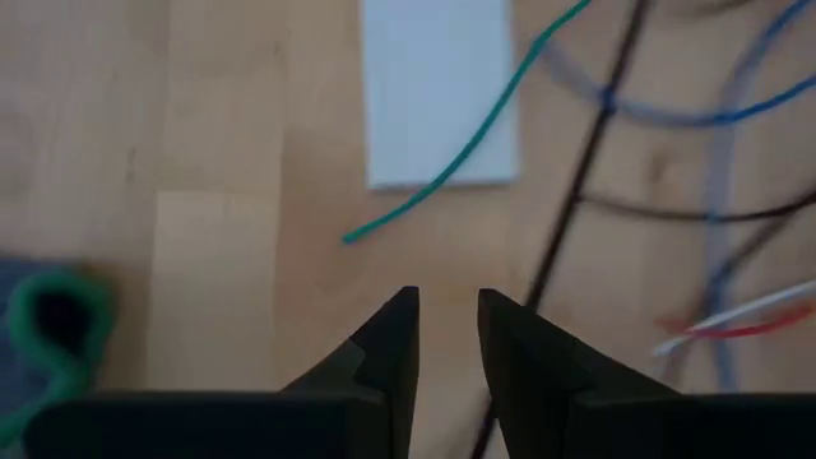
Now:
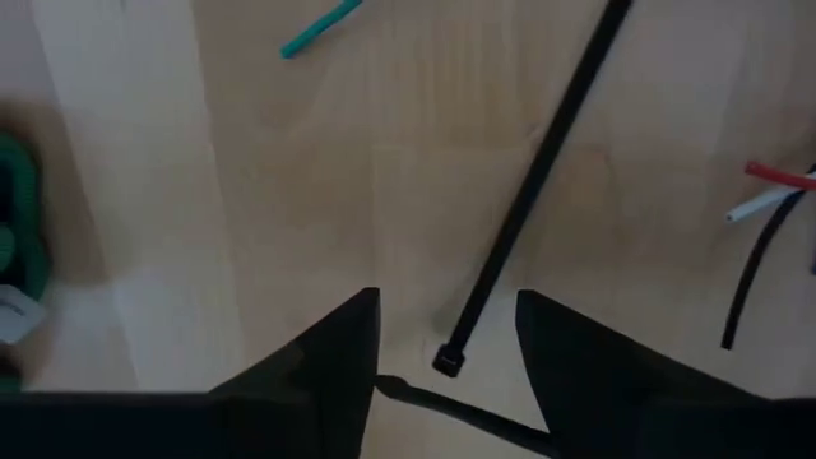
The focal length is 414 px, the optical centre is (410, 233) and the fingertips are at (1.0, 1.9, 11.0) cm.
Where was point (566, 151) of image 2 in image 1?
[542, 310]
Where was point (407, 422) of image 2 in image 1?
out of view
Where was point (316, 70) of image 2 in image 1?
[365, 252]
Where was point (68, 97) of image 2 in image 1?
[163, 253]
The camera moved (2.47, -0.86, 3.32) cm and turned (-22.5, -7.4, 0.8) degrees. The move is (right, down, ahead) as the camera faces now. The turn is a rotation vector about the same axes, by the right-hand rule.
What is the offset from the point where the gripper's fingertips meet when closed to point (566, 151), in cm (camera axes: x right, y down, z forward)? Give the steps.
In image 1: (542, 310)
Lens distortion: small
Corrected for the turn = (542, 310) rotated by (22.5, 7.4, -0.8) degrees = (605, 142)
Parallax in x = 605 - 566 = 39 px
Pixels from centre = 605 - 410 = 195 px
Depth = (focal length · move right - pixels from centre · move ahead) / parallax = (414 · 2.47 - 195 · 3.32) / 39 = (1022.58 - 647.4) / 39 = 375.18 / 39 = 9.6 cm
Right of the camera = (x - centre x) · depth / focal length = (566 - 410) · 9.6 / 414 = 3.6 cm
Down from the camera = (y - centre y) · depth / focal length = (151 - 233) · 9.6 / 414 = -1.9 cm
Offset = (right, down, depth) - fingertips = (3.6, -1.9, 9.6) - (1.0, 1.9, 11.0) = (2.6, -3.8, -1.4) cm
Would closing now pinch that exact spot? no
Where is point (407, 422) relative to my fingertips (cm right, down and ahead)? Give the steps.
In image 1: out of view, so can't triangulate
Estimated depth ≈ 13.0 cm
Right of the camera = (x - centre x) · depth / focal length = (407 - 410) · 13.0 / 414 = -0.1 cm
Down from the camera = (y - centre y) · depth / focal length = (422 - 233) · 13.0 / 414 = 5.9 cm
Offset = (right, down, depth) - fingertips = (-0.1, 5.9, 13.0) - (1.0, 1.9, 11.0) = (-1.1, 4.0, 2.0) cm
Would closing now pinch that exact spot? no
